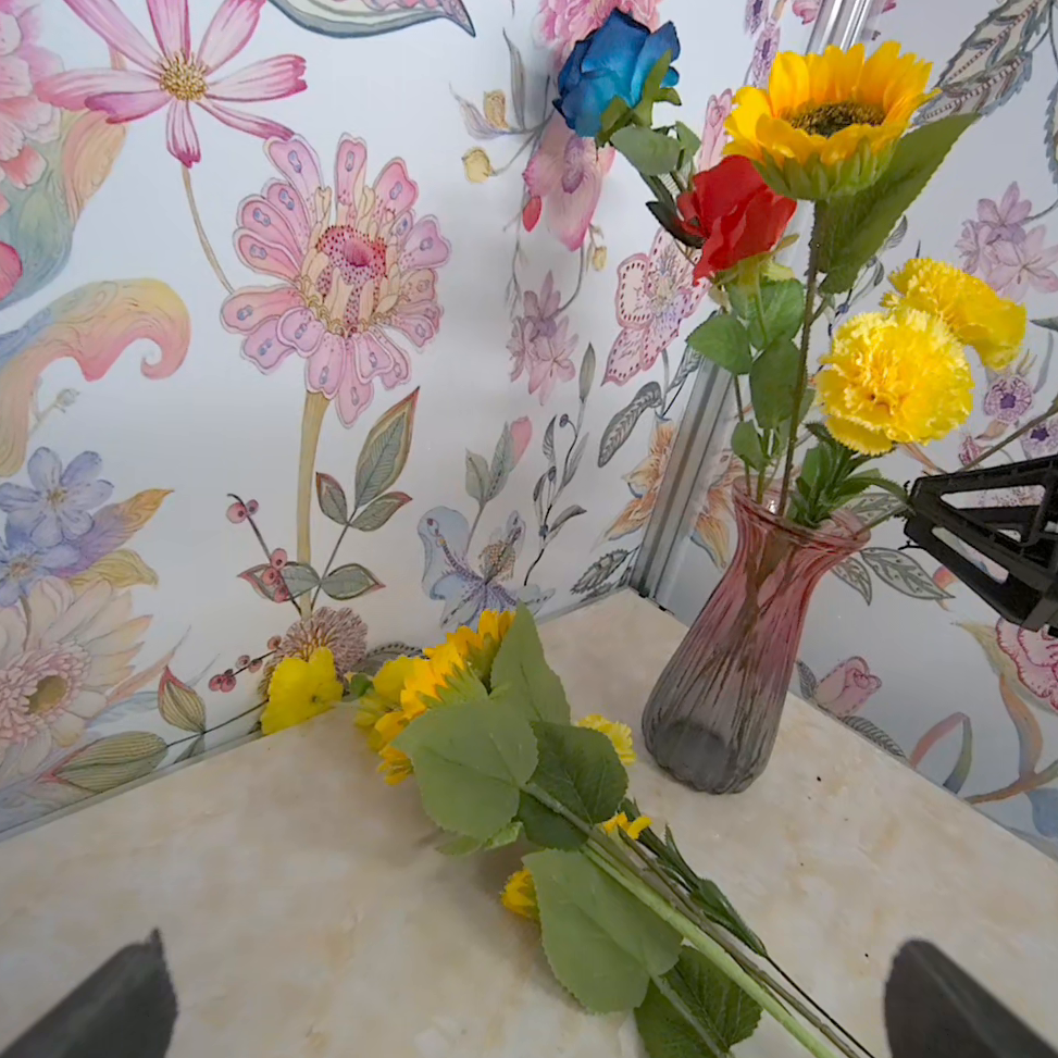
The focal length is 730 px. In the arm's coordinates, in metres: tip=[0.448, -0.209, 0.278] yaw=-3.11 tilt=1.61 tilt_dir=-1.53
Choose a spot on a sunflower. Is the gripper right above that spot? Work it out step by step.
Sunflower: at (819, 129)
Going straight down, the gripper lands: below the picture
Gap right in the picture ~ 0.099 m
Gap up in the picture ~ 0.315 m
Picture right, in the arm's axes = (cos(yaw), sin(yaw)) = (cos(-3.11), sin(-3.11)) = (-1.000, -0.032)
Picture up, in the arm's axes = (-sin(yaw), cos(yaw)) = (0.032, -1.000)
Move = gap right * picture right + gap up * picture up = 0.099 * (-1.000, -0.032) + 0.315 * (0.032, -1.000) = (-0.089, -0.318) m
New position = tip + move = (0.448, -0.209) + (-0.089, -0.318) = (0.359, -0.527) m
Length of the move = sqrt((-0.089)**2 + (-0.318)**2) = 0.330 m
Lined up (within 0.02 m)? 0.330 >= 0.02, so no
